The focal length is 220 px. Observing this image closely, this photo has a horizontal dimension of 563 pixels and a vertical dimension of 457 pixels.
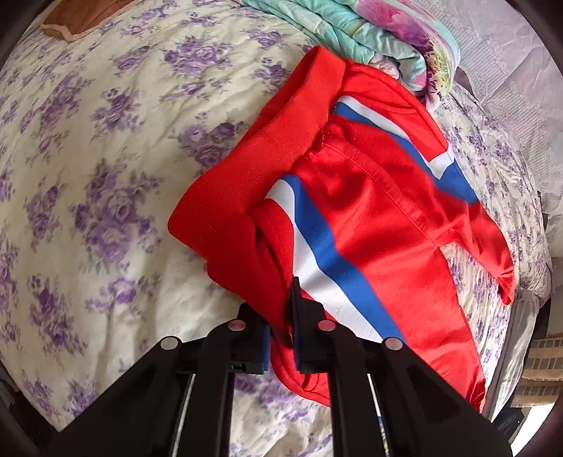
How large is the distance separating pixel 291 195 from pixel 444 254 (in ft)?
0.74

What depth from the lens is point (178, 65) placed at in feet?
0.46

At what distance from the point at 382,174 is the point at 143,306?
20.1 cm

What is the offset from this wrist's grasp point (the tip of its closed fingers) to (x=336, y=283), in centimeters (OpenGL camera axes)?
(3.7, 0.1, -0.4)

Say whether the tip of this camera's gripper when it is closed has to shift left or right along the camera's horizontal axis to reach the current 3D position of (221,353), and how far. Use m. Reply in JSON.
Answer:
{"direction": "left", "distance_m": 0.019}

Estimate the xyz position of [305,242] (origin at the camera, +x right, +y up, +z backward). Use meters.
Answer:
(0.015, -0.007, -0.128)

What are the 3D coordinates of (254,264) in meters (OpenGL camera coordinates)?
(-0.012, -0.016, -0.099)

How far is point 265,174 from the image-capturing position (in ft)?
0.43

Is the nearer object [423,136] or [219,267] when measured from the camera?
[219,267]

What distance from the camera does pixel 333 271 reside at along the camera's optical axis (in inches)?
5.37

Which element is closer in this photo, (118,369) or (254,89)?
(118,369)

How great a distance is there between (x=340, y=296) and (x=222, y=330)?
0.09 metres

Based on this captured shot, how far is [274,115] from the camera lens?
0.481ft

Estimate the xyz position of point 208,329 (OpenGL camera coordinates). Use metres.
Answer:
(-0.045, -0.063, -0.123)

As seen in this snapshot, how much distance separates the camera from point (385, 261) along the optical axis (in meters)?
0.15

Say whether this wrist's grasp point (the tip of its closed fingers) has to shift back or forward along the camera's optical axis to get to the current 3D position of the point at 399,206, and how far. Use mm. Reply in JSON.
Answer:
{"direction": "forward", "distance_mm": 31}

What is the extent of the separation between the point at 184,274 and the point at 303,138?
0.404 ft

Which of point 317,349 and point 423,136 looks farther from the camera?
point 423,136

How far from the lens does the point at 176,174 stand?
0.438 ft

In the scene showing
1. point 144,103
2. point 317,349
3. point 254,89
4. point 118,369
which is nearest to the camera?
point 317,349

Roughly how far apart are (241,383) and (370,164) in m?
0.19

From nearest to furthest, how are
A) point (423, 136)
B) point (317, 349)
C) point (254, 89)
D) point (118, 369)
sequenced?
point (317, 349) < point (118, 369) < point (254, 89) < point (423, 136)

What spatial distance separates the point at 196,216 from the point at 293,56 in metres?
0.21

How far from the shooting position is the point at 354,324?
0.13 meters

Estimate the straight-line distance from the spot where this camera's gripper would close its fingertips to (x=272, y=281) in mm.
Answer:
35

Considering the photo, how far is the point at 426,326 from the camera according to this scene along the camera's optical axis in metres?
0.17

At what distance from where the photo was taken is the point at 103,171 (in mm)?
114
